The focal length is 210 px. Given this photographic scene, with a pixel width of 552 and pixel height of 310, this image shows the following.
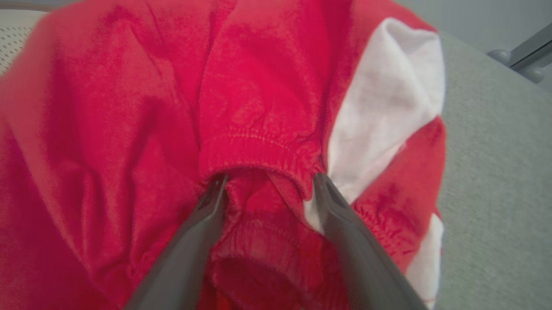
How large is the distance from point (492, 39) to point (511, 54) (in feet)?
0.174

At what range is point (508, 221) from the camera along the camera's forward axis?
106 mm

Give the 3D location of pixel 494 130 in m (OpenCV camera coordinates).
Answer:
(0.139, -0.021, 0.130)

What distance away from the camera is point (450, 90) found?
14.0 cm

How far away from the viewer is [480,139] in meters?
0.123

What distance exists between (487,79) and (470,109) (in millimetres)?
48

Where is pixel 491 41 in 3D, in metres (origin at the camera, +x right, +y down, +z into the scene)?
(0.425, -0.243, 0.394)

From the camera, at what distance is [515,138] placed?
0.134m

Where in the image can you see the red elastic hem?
(258, 150)

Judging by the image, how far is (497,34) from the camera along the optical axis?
0.378m

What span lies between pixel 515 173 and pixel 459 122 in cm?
4.4

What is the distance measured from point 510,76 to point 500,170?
0.369ft

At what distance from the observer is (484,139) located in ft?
0.407

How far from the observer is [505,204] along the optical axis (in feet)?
0.354

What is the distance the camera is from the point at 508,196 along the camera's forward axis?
0.366 ft
